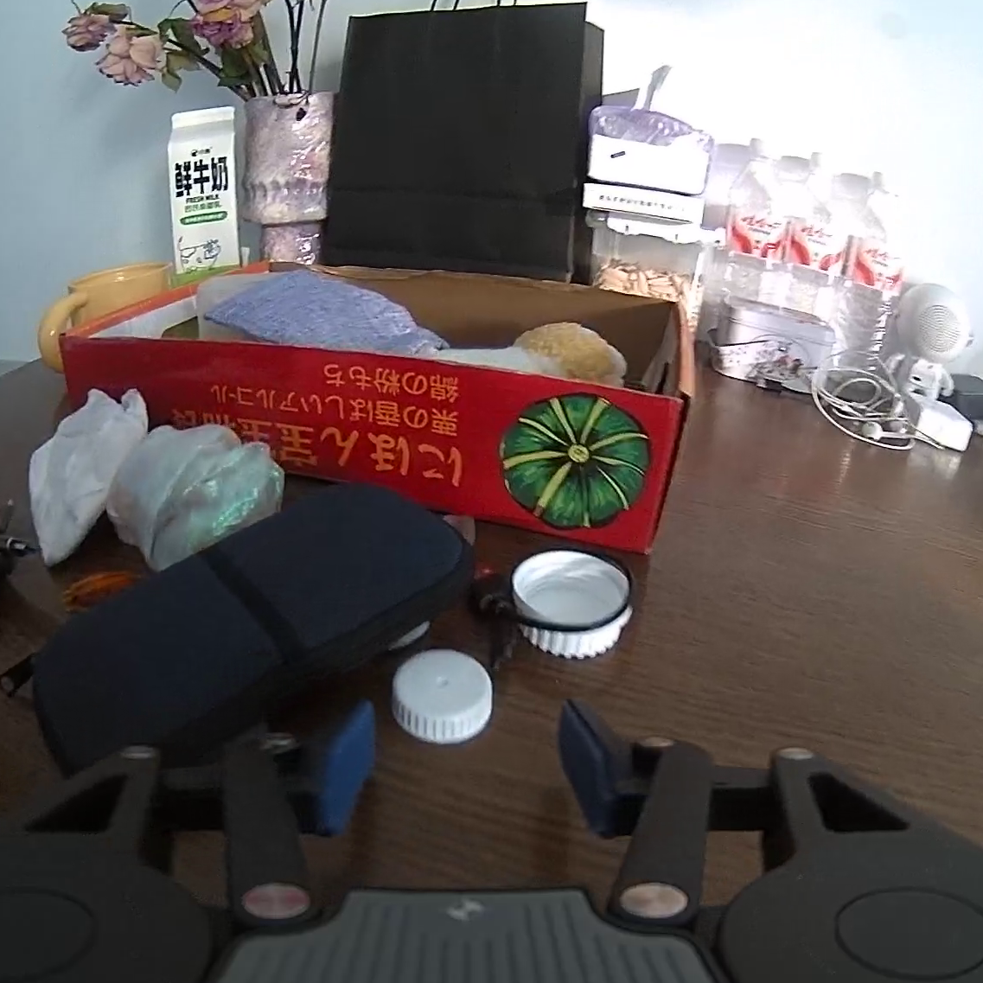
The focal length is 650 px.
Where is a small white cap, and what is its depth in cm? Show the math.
Location: (442, 695)
Edge pixels: (391, 696), (494, 696)
Apparent span = 494 − 391 = 103 px
Actual span ≈ 3.0 cm
Distance from the camera = focal length × actual span ÷ apparent span = 650 × 3.0 ÷ 103 = 18.9 cm
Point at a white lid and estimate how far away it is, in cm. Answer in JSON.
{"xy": [571, 597], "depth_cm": 21.7}
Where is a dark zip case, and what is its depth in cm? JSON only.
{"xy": [250, 618], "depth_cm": 17.1}
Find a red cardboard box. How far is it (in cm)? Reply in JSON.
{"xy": [379, 437], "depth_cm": 27.0}
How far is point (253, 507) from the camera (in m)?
0.219
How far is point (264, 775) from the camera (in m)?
0.083
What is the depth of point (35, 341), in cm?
99.5
